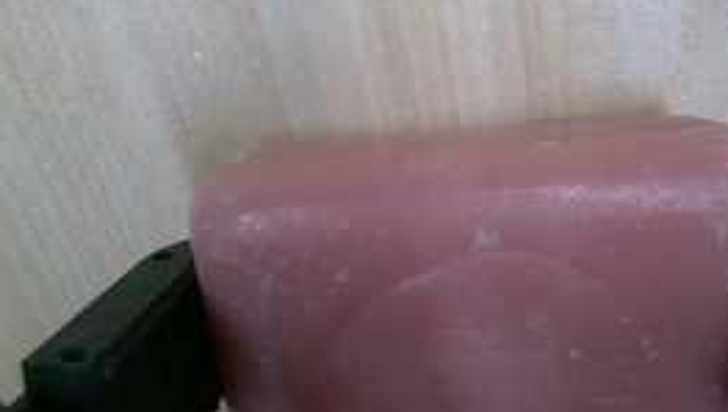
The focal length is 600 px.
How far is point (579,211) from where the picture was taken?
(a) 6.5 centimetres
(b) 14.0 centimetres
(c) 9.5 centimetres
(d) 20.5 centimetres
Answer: a
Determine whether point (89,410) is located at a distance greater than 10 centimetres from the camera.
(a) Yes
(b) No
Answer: b
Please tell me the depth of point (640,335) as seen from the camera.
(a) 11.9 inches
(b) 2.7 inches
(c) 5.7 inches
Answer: b
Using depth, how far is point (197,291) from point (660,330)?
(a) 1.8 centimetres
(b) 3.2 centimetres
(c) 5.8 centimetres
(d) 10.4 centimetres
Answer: c
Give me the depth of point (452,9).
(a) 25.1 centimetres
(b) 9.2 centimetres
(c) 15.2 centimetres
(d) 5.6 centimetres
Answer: b
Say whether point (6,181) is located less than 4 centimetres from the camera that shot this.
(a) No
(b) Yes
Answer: a
